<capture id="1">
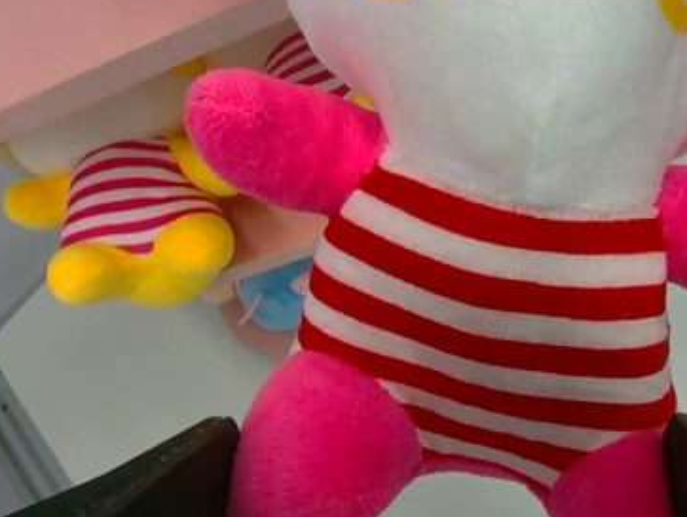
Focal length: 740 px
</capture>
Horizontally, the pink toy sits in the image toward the right.
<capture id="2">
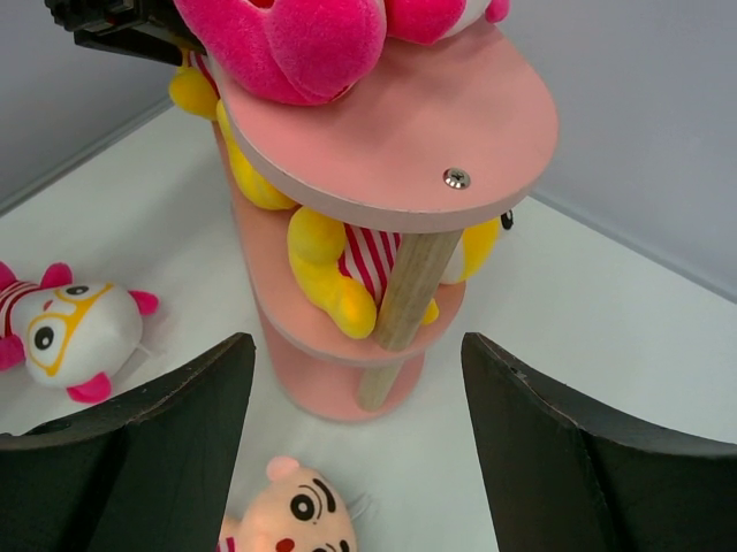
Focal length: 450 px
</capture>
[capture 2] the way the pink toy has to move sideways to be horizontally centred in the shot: right.
